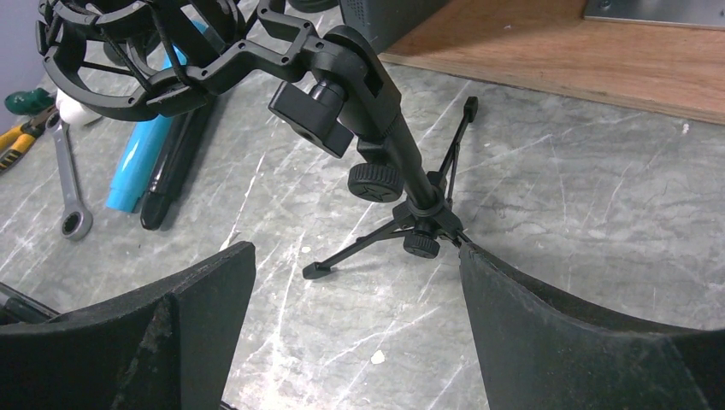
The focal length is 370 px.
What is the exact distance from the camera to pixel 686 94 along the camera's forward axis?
0.246m

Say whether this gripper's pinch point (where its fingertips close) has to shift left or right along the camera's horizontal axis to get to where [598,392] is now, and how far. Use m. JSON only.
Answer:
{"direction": "right", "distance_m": 0.043}

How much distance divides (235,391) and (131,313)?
25.5 cm

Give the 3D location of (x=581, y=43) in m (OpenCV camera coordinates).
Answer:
(0.164, -0.124, 0.284)

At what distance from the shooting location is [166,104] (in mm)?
123

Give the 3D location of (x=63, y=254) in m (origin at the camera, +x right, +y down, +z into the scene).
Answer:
(-0.353, 0.059, 0.423)

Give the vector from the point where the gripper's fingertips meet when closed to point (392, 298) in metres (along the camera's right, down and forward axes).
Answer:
(0.023, 0.052, 0.127)

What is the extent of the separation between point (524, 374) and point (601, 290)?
0.184 metres

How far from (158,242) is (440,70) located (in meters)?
0.325

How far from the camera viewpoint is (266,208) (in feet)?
1.135

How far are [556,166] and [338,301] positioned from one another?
19.2 centimetres

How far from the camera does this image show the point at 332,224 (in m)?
0.316

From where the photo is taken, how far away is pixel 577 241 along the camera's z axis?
0.247 metres

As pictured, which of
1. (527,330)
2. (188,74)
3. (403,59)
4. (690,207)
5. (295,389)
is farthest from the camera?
(403,59)

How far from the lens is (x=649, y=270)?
0.228 m

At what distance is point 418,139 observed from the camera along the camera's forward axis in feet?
1.040

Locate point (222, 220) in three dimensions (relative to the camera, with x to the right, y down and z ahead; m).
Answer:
(-0.142, 0.017, 0.359)

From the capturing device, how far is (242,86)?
0.420 metres

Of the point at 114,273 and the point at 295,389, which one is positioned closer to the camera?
the point at 295,389

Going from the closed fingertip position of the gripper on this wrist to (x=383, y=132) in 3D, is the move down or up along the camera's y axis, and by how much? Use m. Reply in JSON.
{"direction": "up", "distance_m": 0.044}

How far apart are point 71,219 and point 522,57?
1.663 feet

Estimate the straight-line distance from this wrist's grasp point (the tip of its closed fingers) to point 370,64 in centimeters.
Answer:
7.1

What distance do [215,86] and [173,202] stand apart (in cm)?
31.0

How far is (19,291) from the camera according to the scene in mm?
426

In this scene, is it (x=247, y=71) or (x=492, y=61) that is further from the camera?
(x=492, y=61)

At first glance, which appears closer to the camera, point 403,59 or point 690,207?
point 690,207

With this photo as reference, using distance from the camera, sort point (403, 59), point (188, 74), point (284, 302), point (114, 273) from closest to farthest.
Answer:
point (188, 74), point (284, 302), point (403, 59), point (114, 273)
